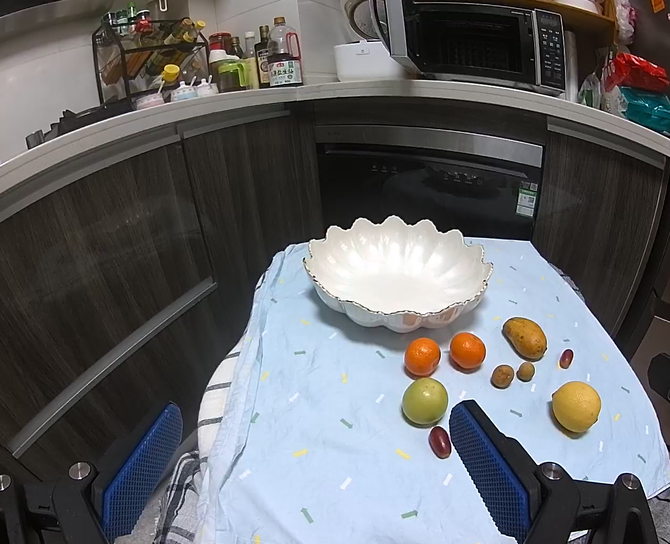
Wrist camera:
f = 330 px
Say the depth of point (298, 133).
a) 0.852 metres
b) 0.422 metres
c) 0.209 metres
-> a
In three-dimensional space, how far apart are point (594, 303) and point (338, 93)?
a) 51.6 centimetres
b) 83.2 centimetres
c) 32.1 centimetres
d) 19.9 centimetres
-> b
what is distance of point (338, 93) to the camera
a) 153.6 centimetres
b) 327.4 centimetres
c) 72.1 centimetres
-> c
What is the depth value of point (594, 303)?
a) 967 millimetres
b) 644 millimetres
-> b
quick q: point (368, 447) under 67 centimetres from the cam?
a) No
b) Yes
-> b
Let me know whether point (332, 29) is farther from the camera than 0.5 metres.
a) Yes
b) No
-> a
